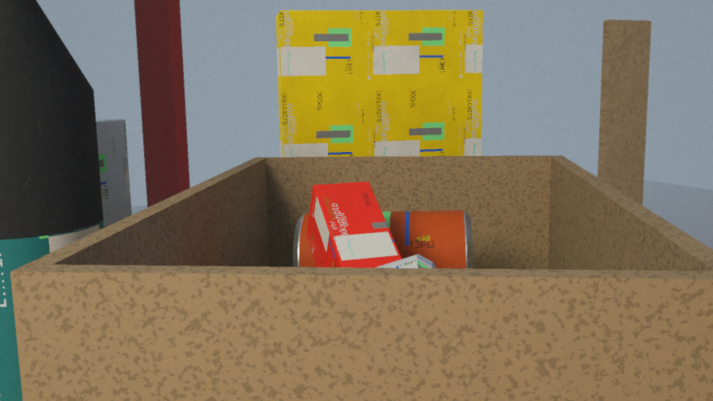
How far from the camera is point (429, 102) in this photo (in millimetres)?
679

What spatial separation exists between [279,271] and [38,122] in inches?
8.05

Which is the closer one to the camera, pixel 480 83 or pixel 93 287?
pixel 93 287

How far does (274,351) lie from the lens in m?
0.263

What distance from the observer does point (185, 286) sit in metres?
0.262

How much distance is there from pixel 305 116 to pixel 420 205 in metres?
0.134

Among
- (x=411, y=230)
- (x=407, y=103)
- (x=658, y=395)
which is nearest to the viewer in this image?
(x=658, y=395)

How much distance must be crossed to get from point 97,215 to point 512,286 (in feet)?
0.907

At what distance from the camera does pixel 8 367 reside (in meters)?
0.405

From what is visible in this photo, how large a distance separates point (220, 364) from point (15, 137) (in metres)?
0.201

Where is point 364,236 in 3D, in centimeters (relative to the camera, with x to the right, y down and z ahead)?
(0.5, 2.1, 43.4)

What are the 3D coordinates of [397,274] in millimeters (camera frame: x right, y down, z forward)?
(14, 26, 256)

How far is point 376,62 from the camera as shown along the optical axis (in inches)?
26.19

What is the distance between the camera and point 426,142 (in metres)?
0.685

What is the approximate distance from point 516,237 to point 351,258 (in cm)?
24.3

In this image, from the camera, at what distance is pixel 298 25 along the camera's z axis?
64.9 centimetres

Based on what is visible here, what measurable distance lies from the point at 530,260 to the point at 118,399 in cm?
42.1

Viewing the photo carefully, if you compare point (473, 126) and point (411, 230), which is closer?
point (411, 230)

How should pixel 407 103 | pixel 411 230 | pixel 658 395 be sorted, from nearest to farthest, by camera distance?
pixel 658 395
pixel 411 230
pixel 407 103

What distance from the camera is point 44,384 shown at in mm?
275

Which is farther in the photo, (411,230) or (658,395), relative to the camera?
(411,230)

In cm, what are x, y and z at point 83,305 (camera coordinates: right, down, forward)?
(-9.9, 3.8, 26.8)

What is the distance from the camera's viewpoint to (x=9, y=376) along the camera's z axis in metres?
0.406
